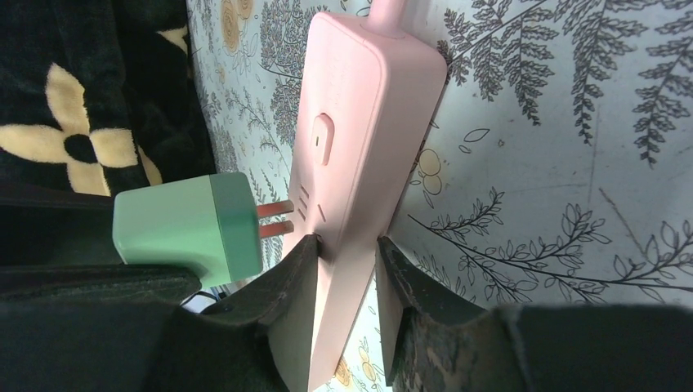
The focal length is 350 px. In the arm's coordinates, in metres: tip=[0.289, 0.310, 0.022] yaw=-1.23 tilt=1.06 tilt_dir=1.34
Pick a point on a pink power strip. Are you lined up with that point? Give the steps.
Pink power strip: pixel (373, 71)
Going straight down, the gripper lands at: (380, 232)
Error right in the image ≈ 0.030 m
Error up in the image ≈ 0.069 m
Image right, in the arm's axes = (cos(yaw), sin(yaw)) = (cos(-1.23), sin(-1.23)) = (0.334, -0.942)
Image up, in the arm's axes = (-sin(yaw), cos(yaw)) = (0.942, 0.334)
Move = error right × image right + error up × image up = 0.030 × (0.334, -0.942) + 0.069 × (0.942, 0.334) = (0.075, -0.005) m
New position = tip + move = (0.289, 0.310) + (0.075, -0.005) = (0.364, 0.305) m
Length of the move = √(0.075² + (-0.005)²) = 0.075 m
Lined up (within 0.02 m)? 0.075 ≥ 0.02, so no
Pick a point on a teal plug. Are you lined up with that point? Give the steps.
Teal plug: pixel (186, 224)
Going straight down, the gripper lands at: (380, 232)
Error right in the image ≈ -0.006 m
Error up in the image ≈ 0.022 m
Image right, in the arm's axes = (cos(yaw), sin(yaw)) = (cos(-1.23), sin(-1.23)) = (0.334, -0.942)
Image up, in the arm's axes = (-sin(yaw), cos(yaw)) = (0.942, 0.334)
Move = error right × image right + error up × image up = -0.006 × (0.334, -0.942) + 0.022 × (0.942, 0.334) = (0.019, 0.013) m
New position = tip + move = (0.289, 0.310) + (0.019, 0.013) = (0.308, 0.323) m
Length of the move = √(0.019² + 0.013²) = 0.023 m
Lined up (within 0.02 m)? 0.023 ≥ 0.02, so no
